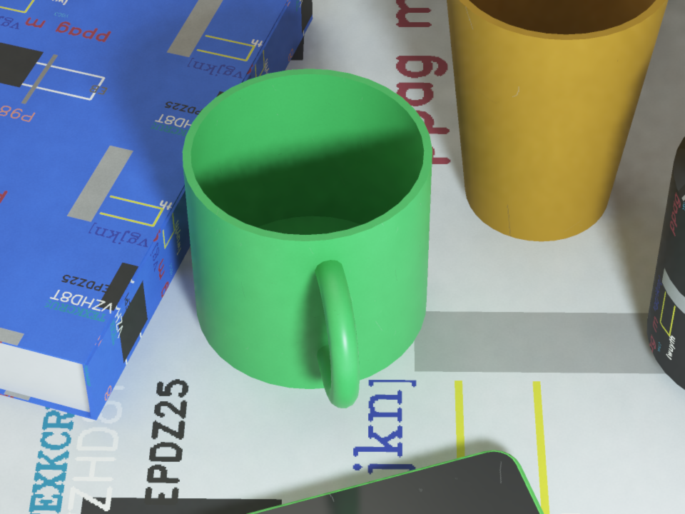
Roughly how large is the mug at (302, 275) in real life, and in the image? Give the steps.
Physical size: about 11.8 cm
Opposite edges: (298, 387), (310, 68)
Apparent size = sqrt((310 - 298)^2 + (387 - 68)^2) = 319 px
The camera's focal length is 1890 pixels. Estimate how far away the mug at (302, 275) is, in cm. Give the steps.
Distance = focal length * physical size / apparent size = 1890 * 11.8 / 319 = 69.9 cm
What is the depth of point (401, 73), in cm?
82.2
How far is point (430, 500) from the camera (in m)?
0.655
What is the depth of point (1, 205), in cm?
72.2
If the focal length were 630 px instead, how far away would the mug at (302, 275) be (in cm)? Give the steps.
Distance = focal length * physical size / apparent size = 630 * 11.8 / 319 = 23.3 cm
